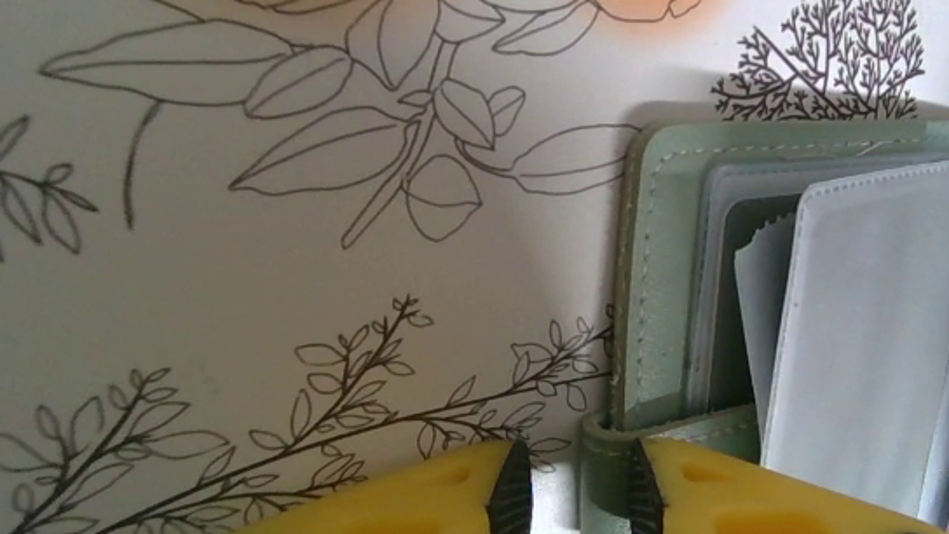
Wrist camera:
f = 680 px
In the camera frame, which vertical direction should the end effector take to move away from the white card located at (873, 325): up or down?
down
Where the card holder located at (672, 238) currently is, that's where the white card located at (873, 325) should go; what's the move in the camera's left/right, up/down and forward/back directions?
left: 3.2 centimeters / up: 1.4 centimeters / back: 1.0 centimeters
